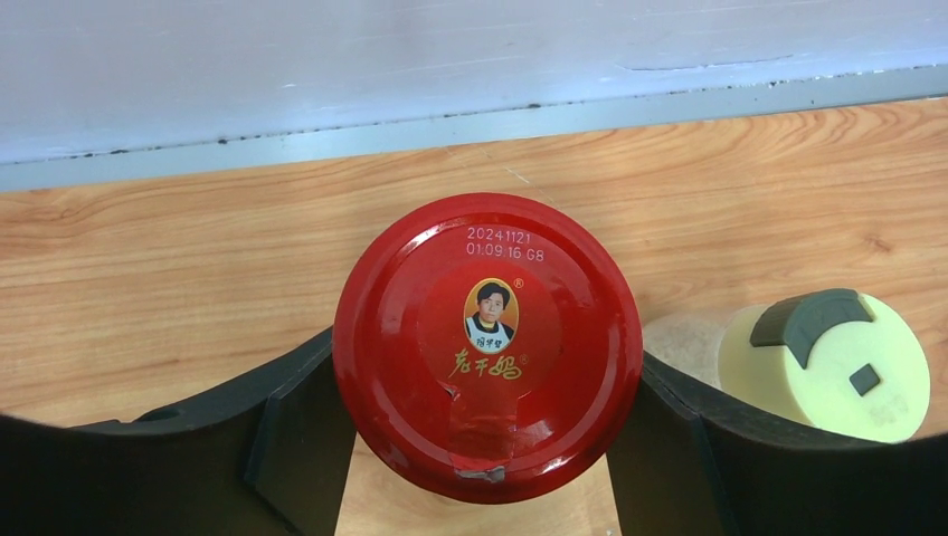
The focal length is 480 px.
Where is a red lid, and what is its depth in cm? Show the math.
Pixel: (489, 328)
Endpoints: (418, 209), (557, 487)
Span in pixels = √((557 - 418)² + (487 - 209)²) = 311 px
Real span ≈ 6.4 cm
Distance = focal length × real span / span in pixels = 480 × 6.4 / 311 = 9.9 cm
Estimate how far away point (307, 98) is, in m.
0.249
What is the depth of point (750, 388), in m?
0.148
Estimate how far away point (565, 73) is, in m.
0.270
